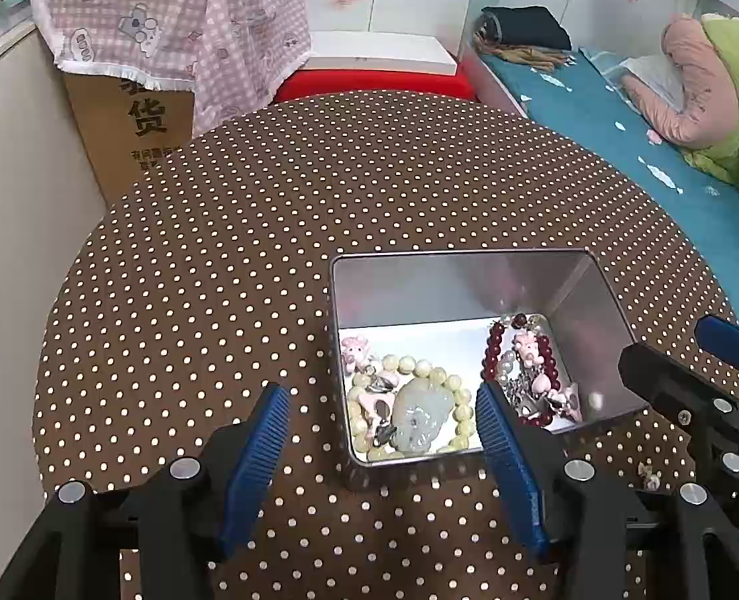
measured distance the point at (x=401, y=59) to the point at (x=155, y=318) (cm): 130.5
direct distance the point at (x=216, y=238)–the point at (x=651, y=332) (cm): 33.4
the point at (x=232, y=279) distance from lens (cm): 25.6
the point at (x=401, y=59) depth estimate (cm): 121.6
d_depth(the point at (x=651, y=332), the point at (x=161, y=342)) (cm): 3.7
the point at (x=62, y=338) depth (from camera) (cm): 21.5
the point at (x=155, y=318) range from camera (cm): 23.4
